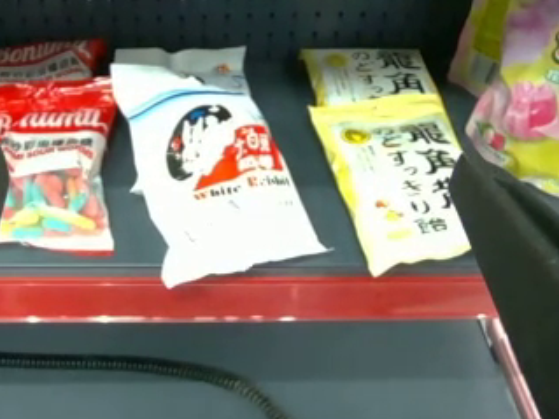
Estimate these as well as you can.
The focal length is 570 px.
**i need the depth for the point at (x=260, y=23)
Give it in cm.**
59.6 centimetres.

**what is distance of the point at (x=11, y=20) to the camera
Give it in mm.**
550 millimetres.

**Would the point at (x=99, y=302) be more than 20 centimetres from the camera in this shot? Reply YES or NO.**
YES.

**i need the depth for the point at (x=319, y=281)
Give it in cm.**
45.8 centimetres.

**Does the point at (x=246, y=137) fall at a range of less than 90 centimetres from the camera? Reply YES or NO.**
YES.

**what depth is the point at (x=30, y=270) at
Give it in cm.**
41.9 centimetres.

